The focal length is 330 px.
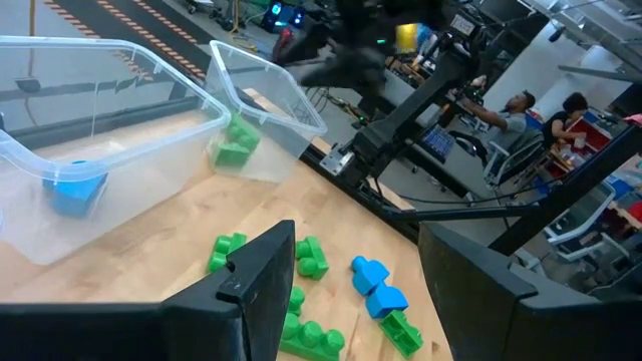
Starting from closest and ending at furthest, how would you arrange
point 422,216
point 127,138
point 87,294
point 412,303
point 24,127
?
point 87,294
point 24,127
point 127,138
point 412,303
point 422,216

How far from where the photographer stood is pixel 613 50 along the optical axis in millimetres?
4371

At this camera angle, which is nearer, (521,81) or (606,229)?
(606,229)

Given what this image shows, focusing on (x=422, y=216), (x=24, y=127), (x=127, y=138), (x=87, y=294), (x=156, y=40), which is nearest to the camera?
(x=87, y=294)

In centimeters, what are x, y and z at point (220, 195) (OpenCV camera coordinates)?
(-17.4, 1.9, 54.9)

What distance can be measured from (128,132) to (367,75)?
396 millimetres

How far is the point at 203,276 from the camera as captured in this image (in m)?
0.418

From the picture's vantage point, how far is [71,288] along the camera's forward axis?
1.077 ft

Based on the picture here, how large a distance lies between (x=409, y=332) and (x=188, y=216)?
0.379 meters

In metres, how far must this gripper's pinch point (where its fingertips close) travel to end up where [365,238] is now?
0.593

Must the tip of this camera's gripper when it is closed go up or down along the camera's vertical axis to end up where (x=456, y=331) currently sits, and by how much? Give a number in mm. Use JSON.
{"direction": "down", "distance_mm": 18}

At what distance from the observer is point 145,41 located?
270.9 centimetres

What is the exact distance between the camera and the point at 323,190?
0.745 meters

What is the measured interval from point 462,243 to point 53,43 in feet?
1.520

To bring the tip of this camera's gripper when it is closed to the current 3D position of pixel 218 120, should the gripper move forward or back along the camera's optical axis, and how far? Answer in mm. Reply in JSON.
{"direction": "forward", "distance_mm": 305}

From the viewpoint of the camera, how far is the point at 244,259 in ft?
0.255

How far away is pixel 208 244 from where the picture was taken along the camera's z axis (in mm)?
461

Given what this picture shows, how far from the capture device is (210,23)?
3899mm

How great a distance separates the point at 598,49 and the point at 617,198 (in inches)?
98.87

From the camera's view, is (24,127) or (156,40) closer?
(24,127)

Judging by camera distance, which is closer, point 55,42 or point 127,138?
point 55,42

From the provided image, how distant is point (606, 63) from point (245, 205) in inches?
231.51

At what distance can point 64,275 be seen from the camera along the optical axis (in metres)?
0.333

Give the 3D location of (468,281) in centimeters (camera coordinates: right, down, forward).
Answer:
(3.3, 2.2, 7.3)

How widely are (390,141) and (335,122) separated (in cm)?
262.8

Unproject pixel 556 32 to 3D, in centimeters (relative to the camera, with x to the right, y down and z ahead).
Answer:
(332.4, -216.3, 459.0)

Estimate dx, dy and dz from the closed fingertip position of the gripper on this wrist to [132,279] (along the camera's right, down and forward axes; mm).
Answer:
(-227, 89, 258)
